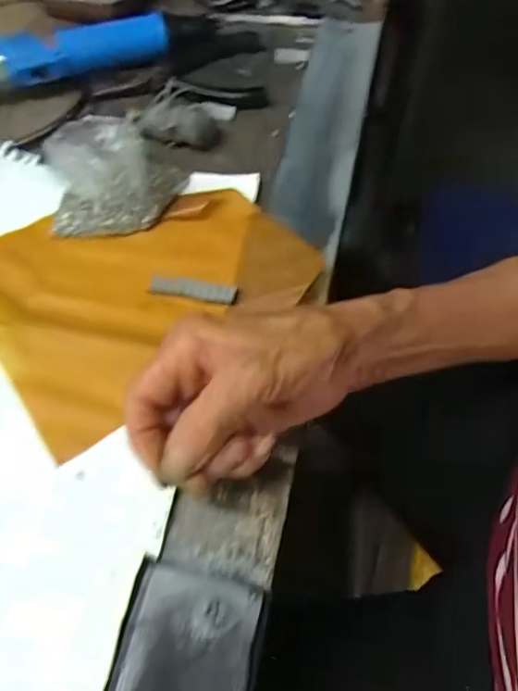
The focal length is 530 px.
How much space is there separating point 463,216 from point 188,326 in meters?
1.269

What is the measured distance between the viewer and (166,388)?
0.784 ft

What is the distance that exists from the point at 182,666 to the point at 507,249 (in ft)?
4.580

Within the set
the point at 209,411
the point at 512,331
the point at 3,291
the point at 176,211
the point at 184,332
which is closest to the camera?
the point at 209,411

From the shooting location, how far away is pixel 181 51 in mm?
479

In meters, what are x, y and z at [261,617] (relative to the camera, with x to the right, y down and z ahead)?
(0.001, 0.122, 0.237)

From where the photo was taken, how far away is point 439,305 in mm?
267

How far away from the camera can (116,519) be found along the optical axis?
26.5 centimetres

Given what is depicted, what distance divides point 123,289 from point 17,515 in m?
0.150

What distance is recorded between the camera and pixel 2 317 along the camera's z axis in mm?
329

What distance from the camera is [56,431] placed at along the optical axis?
0.291 m

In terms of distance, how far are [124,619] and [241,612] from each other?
0.054m

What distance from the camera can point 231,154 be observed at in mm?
416

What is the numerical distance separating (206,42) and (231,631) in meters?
0.475

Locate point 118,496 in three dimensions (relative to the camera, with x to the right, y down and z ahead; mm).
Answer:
(-72, 77, 270)

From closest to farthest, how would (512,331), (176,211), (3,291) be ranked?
(512,331)
(3,291)
(176,211)

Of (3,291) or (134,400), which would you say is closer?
(134,400)

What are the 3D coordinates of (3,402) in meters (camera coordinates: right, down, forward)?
(-0.147, 0.033, 0.303)

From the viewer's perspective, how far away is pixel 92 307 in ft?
1.119

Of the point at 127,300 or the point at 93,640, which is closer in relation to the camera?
the point at 93,640

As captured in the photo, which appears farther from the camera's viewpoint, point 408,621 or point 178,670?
point 408,621

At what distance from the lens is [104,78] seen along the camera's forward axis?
0.466 meters

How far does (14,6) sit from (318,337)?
20.79 inches
